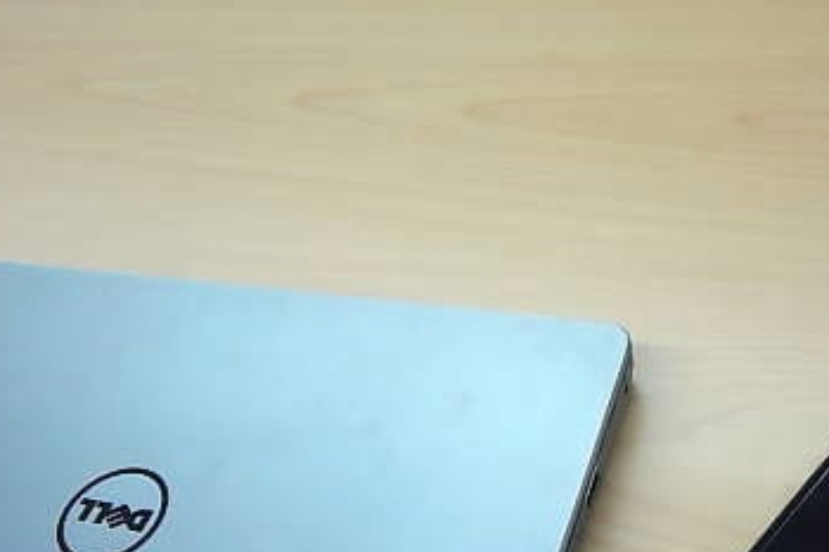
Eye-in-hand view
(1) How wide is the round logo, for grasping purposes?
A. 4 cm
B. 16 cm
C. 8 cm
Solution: A
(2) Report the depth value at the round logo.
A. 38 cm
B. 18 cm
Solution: A
